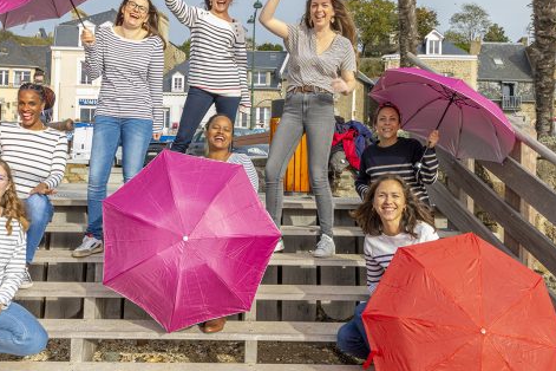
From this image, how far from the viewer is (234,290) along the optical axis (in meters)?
2.72

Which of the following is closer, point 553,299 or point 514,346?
point 514,346

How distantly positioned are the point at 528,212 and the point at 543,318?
173cm

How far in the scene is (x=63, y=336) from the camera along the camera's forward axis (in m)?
2.99

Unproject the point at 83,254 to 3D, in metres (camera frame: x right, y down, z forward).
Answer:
(-1.32, 0.47, 3.63)

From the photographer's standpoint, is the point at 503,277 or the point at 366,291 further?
the point at 366,291

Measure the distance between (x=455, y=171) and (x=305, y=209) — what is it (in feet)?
4.14

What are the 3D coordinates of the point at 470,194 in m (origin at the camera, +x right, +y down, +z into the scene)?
(1.50, 0.06, 4.58)

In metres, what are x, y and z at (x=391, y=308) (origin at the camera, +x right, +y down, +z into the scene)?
(0.49, 0.55, 2.56)

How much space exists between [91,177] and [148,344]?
1195 mm

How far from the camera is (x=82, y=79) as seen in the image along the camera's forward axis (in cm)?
3644

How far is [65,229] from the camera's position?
402 centimetres

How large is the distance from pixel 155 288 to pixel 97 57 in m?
1.92

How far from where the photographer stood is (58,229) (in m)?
4.01

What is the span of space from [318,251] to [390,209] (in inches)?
34.8

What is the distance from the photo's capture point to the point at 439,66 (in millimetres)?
38661

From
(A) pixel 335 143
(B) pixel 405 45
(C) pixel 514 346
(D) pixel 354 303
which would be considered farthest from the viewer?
(B) pixel 405 45

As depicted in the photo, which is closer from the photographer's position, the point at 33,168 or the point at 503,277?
the point at 503,277

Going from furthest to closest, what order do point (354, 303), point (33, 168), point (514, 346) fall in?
point (354, 303) > point (33, 168) > point (514, 346)

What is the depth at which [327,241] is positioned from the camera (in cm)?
395

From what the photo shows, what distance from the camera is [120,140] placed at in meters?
3.91

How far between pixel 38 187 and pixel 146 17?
1.46m

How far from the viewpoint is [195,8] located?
13.2 feet
